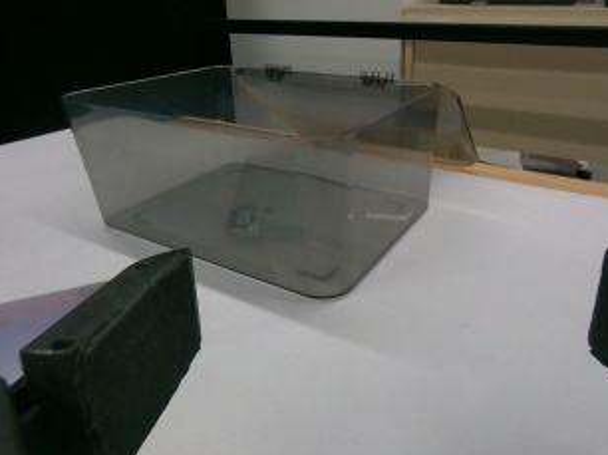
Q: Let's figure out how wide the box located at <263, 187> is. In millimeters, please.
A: Looks like 253 millimeters.
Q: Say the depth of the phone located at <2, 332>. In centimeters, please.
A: Around 23.1 centimeters.
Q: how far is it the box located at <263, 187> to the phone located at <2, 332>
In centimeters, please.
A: About 16.1 centimeters, straight-line.
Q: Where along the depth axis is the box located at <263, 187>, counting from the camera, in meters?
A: Looks like 0.233 meters.
